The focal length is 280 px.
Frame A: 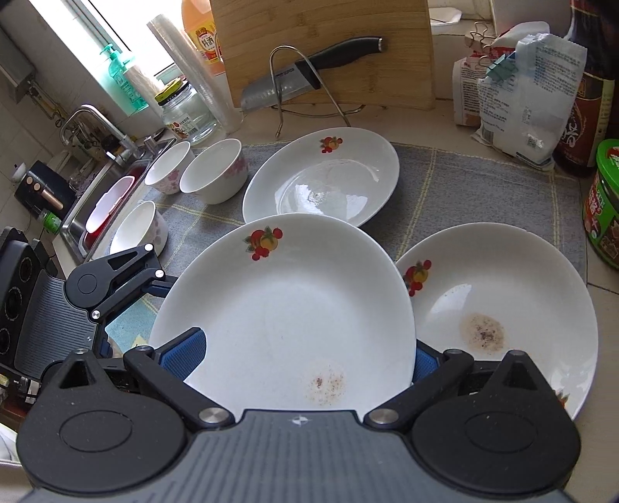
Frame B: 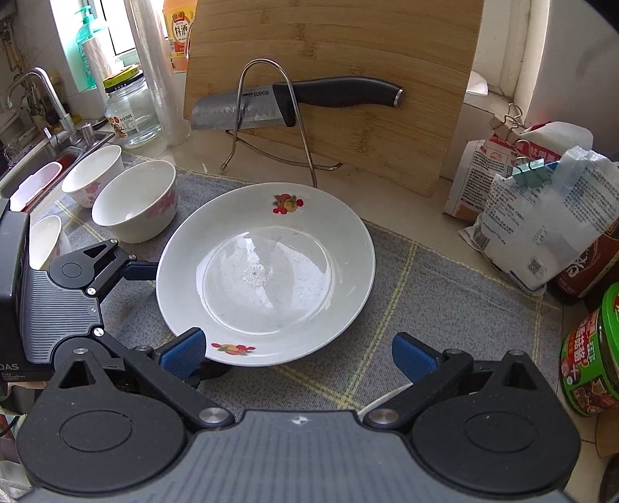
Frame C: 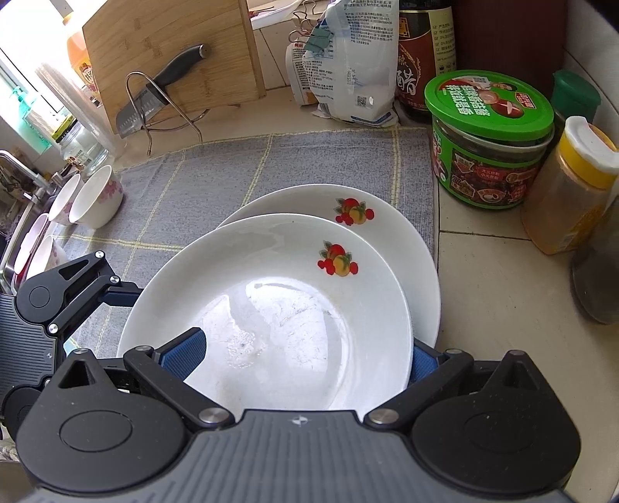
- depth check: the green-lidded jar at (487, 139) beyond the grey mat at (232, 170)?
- No.
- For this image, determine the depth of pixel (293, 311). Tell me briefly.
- Maybe 16 cm.
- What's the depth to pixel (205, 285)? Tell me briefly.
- About 18 cm.
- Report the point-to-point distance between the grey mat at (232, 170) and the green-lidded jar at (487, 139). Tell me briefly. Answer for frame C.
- I get 26 cm.
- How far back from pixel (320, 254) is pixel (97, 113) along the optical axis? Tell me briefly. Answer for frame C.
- Around 25 cm deeper.
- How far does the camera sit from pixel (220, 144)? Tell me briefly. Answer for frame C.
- The depth is 35 cm.
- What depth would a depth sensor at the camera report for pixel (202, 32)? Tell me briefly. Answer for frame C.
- 24 cm.
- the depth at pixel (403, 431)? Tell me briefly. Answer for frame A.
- I'd estimate 5 cm.
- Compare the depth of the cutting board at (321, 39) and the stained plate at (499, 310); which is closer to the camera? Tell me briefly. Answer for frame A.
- The closer one is the stained plate.
